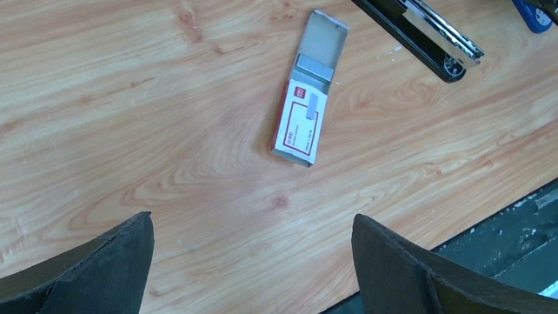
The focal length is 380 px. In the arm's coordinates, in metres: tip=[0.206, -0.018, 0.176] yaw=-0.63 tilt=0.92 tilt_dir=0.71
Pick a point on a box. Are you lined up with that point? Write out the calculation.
Box: at (295, 141)
Where the gripper would land if it went straight down: (191, 196)
Offset right in the image ≈ 0.083 m
Offset up in the image ≈ 0.047 m
Image right, in the arm's axes = (cos(yaw), sin(yaw)) = (cos(-0.63), sin(-0.63)) = (0.808, -0.589)
Image up, in the arm's axes = (-sin(yaw), cos(yaw)) = (0.589, 0.808)
Move = offset right · image right + offset up · image up = 0.083 · (0.808, -0.589) + 0.047 · (0.589, 0.808) = (0.095, -0.011) m
Goal = tip + move = (0.206, -0.018) + (0.095, -0.011) = (0.301, -0.029) m
Distance to move = √(0.095² + (-0.011)²) = 0.096 m
Lined up (within 0.02 m)? 0.096 ≥ 0.02, so no
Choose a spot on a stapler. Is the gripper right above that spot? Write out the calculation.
Stapler: at (447, 51)
Where the gripper would land if it went straight down: (191, 196)
Offset right in the image ≈ 0.253 m
Offset up in the image ≈ 0.146 m
Image right, in the arm's axes = (cos(yaw), sin(yaw)) = (cos(-0.63), sin(-0.63)) = (0.808, -0.589)
Image up, in the arm's axes = (-sin(yaw), cos(yaw)) = (0.589, 0.808)
Move = offset right · image right + offset up · image up = 0.253 · (0.808, -0.589) + 0.146 · (0.589, 0.808) = (0.290, -0.031) m
Goal = tip + move = (0.206, -0.018) + (0.290, -0.031) = (0.496, -0.049) m
Distance to move = √(0.290² + (-0.031)²) = 0.292 m
Lined up (within 0.02 m)? 0.292 ≥ 0.02, so no
